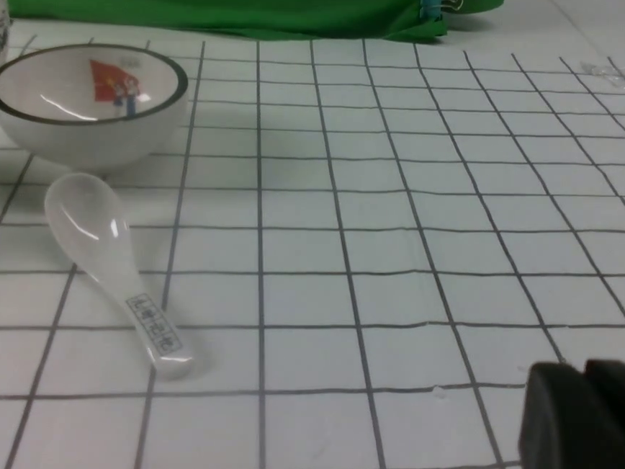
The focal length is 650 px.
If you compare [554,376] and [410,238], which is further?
[410,238]

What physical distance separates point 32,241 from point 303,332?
0.15 meters

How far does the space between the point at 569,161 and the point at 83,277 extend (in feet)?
1.15

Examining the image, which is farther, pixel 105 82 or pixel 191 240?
pixel 105 82

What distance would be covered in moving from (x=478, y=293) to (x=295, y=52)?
0.33 m

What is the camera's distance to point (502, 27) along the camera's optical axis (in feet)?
2.30

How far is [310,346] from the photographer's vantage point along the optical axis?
0.31 meters

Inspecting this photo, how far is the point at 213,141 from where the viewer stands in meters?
0.45

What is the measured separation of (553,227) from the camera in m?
0.41

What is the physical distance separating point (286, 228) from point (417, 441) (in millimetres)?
148

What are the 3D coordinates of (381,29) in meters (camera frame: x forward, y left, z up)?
(0.651, -0.069, 0.204)

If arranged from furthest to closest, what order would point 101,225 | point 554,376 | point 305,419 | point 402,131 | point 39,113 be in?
point 402,131 > point 39,113 > point 101,225 > point 305,419 > point 554,376

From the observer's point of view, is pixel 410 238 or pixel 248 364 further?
pixel 410 238

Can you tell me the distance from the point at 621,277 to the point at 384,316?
15.4 centimetres

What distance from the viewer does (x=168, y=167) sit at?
1.368 ft

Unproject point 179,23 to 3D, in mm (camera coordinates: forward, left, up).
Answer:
(631, 127, 202)

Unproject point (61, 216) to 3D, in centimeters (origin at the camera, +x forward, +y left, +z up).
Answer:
(34.2, 12.9, 0.9)

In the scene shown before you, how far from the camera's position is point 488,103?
1.805 ft

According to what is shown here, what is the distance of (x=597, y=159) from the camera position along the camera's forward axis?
490 mm

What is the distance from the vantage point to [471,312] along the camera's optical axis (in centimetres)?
34.2

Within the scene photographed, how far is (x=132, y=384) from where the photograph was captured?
0.28 meters

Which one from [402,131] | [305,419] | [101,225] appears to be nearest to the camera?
[305,419]

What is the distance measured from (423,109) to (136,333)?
1.034ft
